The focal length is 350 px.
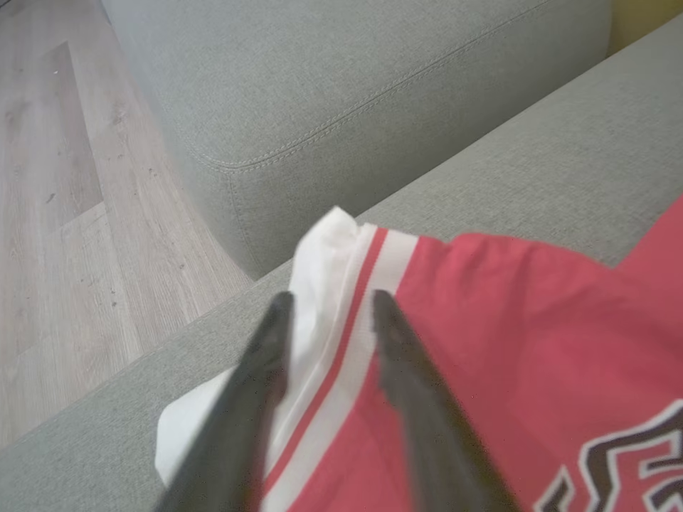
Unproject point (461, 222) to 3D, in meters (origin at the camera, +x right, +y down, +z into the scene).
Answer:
(0.072, -0.020, 0.212)

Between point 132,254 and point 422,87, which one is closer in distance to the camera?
point 422,87

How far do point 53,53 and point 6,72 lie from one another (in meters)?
0.269

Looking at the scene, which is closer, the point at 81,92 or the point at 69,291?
the point at 69,291

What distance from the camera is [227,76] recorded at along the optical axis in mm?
374

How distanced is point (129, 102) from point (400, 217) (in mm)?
1218

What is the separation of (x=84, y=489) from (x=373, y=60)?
40.6 cm

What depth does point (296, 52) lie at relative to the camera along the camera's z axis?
1.199ft

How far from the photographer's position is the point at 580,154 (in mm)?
217

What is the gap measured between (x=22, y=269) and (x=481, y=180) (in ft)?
3.441

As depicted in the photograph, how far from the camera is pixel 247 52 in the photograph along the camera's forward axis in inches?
15.01

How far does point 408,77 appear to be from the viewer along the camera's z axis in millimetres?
353

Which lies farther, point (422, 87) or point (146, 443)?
point (422, 87)

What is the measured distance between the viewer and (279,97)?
0.347 meters

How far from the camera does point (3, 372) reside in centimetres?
66.2

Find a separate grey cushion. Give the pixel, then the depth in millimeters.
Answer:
(339,92), 346 millimeters

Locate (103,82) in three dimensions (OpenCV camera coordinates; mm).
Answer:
(-845, -618, 1211)

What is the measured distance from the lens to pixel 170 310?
25.78 inches
